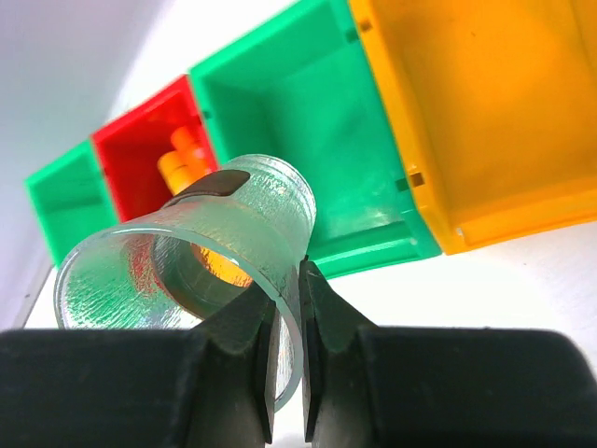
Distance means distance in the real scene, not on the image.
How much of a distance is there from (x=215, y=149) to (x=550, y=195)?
21.6 centimetres

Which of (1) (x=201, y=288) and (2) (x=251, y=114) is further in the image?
(2) (x=251, y=114)

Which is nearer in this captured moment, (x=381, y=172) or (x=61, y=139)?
(x=381, y=172)

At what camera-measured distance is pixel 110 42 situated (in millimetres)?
367

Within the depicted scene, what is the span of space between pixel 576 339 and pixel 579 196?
114mm

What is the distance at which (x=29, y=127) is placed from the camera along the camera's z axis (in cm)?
37.2

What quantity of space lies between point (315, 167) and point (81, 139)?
0.991 feet

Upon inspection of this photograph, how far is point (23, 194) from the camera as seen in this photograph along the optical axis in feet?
1.42

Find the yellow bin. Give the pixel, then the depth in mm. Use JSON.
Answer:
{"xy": [485, 112], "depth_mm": 246}

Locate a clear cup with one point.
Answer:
[266,198]

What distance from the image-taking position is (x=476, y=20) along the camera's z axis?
0.784ft

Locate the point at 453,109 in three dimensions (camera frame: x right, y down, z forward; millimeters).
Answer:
(109, -79, 254)

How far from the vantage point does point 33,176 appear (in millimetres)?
360

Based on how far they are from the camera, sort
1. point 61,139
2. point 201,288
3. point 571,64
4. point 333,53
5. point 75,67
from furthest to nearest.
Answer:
point 61,139
point 75,67
point 333,53
point 571,64
point 201,288

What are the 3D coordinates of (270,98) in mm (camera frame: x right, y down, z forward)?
(-22, -104, 306)

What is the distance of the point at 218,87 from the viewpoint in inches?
10.35

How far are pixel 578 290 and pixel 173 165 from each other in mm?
331

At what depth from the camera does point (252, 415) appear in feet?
0.20

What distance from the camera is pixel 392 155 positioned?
0.685ft
